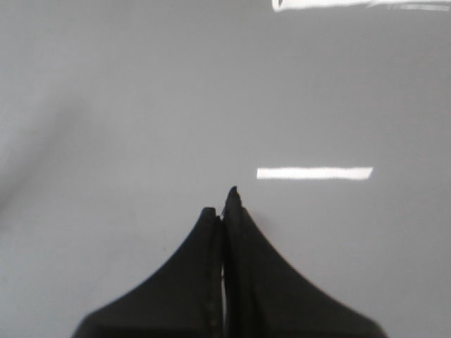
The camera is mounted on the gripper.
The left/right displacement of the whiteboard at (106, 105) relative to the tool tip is 14.8 cm left.
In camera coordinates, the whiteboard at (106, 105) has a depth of 44.9 cm.
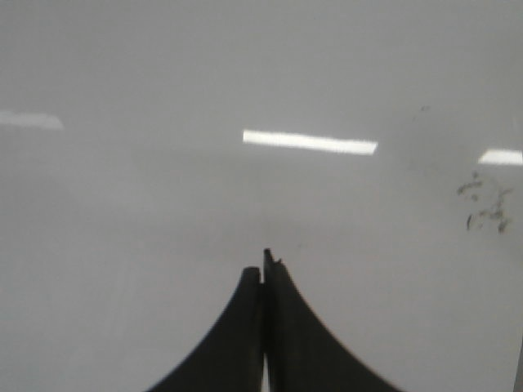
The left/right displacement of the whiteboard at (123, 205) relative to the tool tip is 13.2 cm left.
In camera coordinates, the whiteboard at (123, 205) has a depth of 38.5 cm.
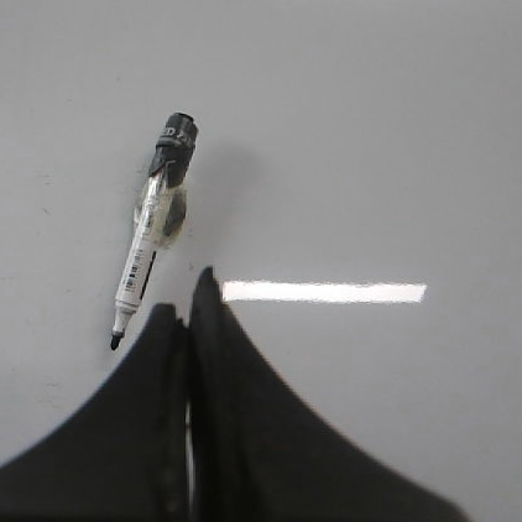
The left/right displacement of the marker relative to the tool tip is 2.2 cm left.
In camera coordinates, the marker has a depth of 34.0 cm.
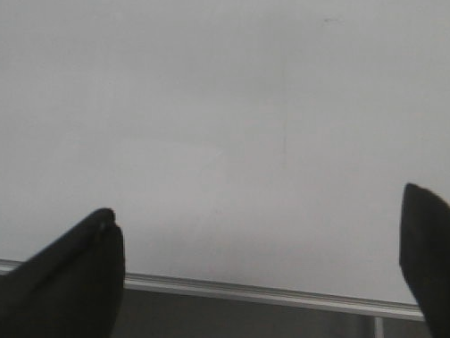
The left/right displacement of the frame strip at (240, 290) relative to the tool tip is 1.6 cm left.
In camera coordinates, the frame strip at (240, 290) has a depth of 37.9 cm.
